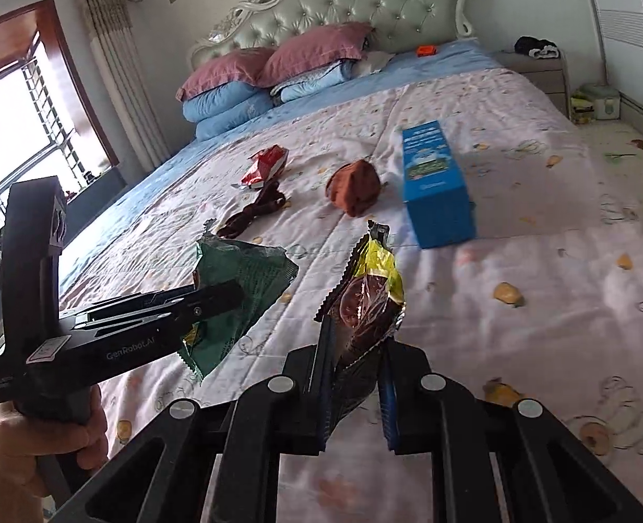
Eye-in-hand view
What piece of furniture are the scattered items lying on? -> They are lying on a bed with a patterned pale pink cover.
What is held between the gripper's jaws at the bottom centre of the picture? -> It is a shiny, crumpled wrapper with yellow, brown and black on it.
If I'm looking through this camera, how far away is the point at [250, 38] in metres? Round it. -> Roughly 1.78 m.
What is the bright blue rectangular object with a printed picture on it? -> It is a box.
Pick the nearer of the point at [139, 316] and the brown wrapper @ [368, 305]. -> The brown wrapper @ [368, 305].
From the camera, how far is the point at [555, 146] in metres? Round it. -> Roughly 0.27 m.
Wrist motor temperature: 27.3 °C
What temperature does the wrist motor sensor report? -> The wrist motor sensor reports 27.3 °C.
